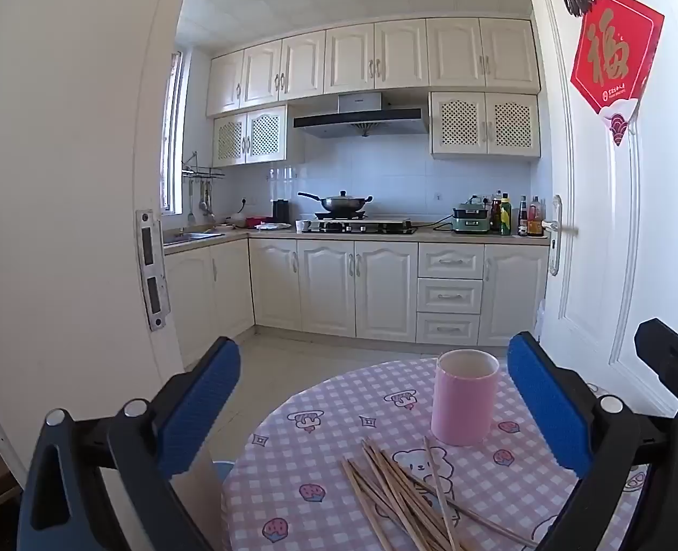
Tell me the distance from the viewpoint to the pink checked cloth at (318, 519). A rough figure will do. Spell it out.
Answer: twenty-seven centimetres
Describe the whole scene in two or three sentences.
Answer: In front is a round table covered with a pink and white checked cloth with cartoon prints, holding a pink cup and a loose pile of wooden chopsticks between the two jaws of a gripper. Beyond an open doorway is a kitchen with cream cabinets, a range hood, and a lidded pan on the stove. A red decoration with a gold Chinese character hangs on the white door at the right.
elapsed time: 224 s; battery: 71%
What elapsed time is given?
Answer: 224 s
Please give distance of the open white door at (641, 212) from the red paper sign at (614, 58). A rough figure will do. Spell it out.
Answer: thirty-four centimetres
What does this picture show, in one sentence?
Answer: A gripper with blue pads is held over a table with a checked cloth, a pink cup and some wooden sticks, with a kitchen behind it.
